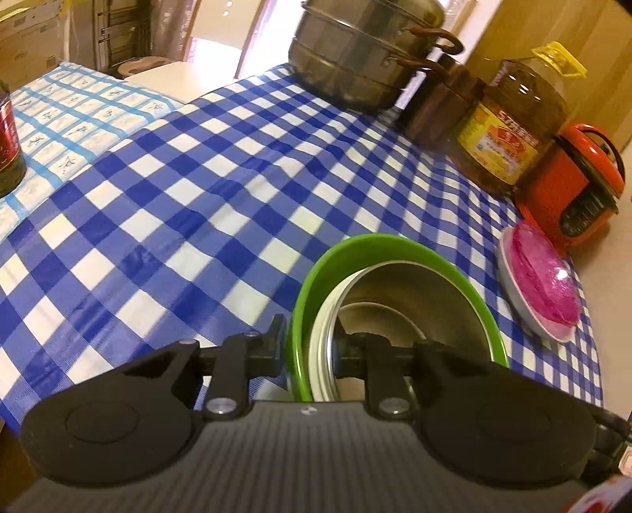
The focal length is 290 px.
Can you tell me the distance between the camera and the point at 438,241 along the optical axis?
360mm

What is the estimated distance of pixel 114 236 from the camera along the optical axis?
200 mm

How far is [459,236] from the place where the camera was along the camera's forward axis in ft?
1.224

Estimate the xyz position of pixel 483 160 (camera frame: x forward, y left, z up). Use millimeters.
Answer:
(475, -336, 172)

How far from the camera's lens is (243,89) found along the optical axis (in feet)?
1.362

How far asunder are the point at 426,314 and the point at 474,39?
3.077 feet

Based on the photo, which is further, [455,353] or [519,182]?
[519,182]

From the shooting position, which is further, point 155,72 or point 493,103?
point 155,72

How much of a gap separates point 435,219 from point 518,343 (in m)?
0.209

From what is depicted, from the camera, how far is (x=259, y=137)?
0.349 meters

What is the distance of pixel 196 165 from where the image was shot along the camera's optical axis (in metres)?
0.280

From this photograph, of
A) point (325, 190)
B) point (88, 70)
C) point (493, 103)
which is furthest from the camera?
point (88, 70)

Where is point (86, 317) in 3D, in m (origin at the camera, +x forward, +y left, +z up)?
(0.156, 0.152, -0.047)

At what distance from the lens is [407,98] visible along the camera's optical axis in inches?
22.33

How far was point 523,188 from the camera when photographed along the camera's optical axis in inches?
20.79

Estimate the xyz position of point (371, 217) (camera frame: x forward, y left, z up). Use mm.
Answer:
(337, -74, 38)

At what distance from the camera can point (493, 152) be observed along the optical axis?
0.454 metres

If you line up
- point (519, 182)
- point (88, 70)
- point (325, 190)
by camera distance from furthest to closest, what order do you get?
point (88, 70)
point (519, 182)
point (325, 190)

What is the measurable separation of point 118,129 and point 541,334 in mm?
1032

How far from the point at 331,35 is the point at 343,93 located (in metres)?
0.115

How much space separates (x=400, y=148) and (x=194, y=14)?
4.387 feet

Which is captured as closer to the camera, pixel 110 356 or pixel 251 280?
pixel 110 356

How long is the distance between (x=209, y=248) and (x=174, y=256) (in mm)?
30
